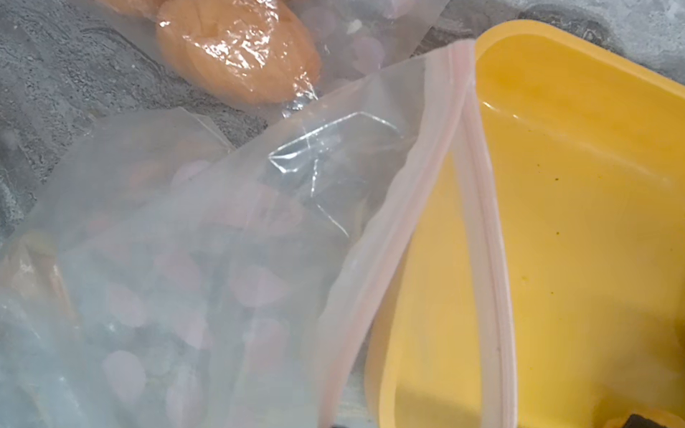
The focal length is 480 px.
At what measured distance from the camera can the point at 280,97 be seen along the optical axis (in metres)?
0.26

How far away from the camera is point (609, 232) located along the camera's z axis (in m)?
0.35

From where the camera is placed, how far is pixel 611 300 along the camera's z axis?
1.139 feet

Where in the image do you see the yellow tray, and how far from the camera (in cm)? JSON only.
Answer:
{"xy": [582, 186], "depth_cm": 34.7}

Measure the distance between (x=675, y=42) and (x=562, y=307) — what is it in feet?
0.74

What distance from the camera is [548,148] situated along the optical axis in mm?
341

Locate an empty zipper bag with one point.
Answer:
(172, 305)

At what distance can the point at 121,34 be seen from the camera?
10.70 inches

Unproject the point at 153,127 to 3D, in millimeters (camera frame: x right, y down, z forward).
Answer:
(-109, -47, 270)

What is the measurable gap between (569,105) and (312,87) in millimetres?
173

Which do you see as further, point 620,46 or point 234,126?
point 620,46

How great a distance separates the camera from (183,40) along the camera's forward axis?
0.23m

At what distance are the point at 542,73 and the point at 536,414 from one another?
20.3 centimetres

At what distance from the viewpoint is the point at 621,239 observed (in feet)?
1.16

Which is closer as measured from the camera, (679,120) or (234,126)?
(234,126)

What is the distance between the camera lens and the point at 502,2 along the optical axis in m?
0.34

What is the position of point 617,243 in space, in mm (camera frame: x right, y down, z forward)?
(195, 18, 352)

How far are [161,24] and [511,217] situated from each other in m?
0.24
